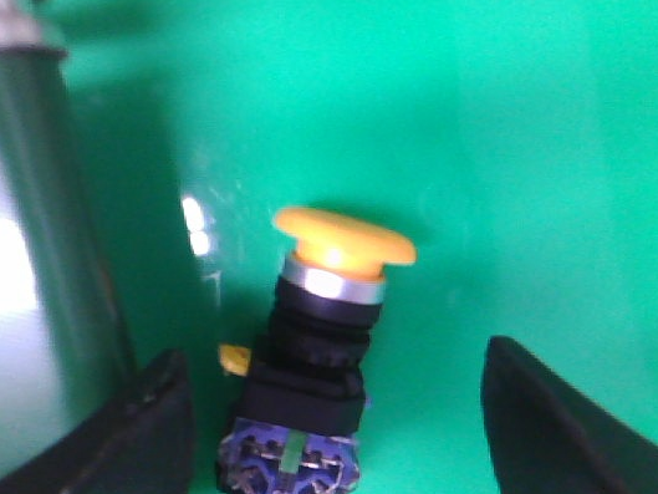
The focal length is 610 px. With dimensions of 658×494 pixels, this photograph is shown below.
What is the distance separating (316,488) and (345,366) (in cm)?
3.1

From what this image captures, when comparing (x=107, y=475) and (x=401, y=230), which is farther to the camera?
(x=401, y=230)

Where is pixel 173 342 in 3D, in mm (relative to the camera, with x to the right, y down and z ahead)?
(-43, 27, 173)

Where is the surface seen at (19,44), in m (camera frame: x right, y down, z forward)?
(-0.055, -0.036, 0.108)

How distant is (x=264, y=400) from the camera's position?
0.154 metres

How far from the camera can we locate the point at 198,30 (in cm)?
16.9

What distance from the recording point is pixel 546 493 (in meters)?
0.089

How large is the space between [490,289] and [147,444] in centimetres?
12.1

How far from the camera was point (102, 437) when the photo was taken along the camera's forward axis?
0.277ft

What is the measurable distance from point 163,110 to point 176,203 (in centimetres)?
2.6

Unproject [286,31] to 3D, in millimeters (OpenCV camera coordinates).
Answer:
(-12, -61, 172)

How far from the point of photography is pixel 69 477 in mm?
75

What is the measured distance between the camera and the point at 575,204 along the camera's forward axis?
186 mm

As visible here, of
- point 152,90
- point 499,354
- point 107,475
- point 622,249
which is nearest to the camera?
point 107,475

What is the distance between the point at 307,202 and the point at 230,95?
0.121 feet

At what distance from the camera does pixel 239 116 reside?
0.172 m

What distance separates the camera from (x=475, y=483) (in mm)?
190

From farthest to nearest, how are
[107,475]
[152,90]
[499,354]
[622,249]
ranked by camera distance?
[622,249] → [152,90] → [499,354] → [107,475]

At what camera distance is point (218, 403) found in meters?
0.175

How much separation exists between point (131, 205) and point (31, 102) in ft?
0.197

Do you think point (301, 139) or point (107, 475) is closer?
point (107, 475)

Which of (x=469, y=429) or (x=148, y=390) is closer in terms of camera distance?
(x=148, y=390)
